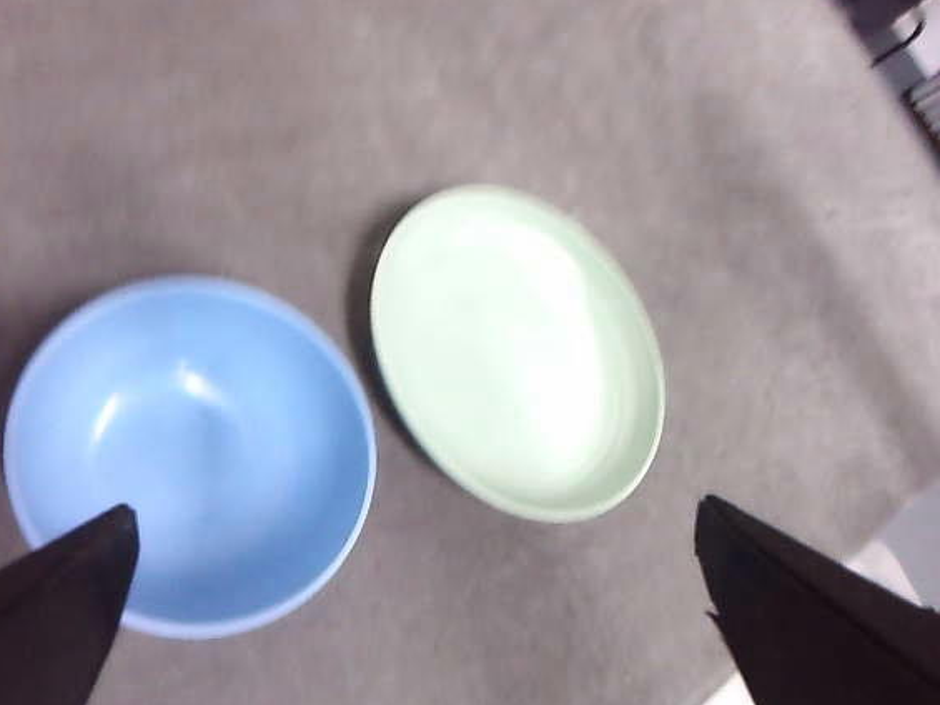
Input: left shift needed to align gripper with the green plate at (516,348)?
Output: No.
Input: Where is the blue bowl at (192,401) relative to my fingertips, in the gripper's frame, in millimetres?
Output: 103 millimetres left, 73 millimetres down, 201 millimetres forward.
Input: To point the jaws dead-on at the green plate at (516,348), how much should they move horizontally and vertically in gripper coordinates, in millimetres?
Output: 56 millimetres right, 89 millimetres down.
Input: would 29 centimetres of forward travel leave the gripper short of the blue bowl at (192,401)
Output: No.
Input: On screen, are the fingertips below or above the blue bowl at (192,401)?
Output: Below.
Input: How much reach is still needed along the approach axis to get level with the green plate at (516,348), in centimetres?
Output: About 30.9 centimetres.
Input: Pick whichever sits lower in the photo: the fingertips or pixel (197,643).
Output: Pixel (197,643).
